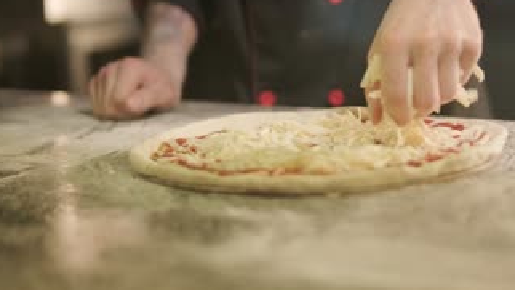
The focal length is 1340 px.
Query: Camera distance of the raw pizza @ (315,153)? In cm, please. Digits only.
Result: 112.6
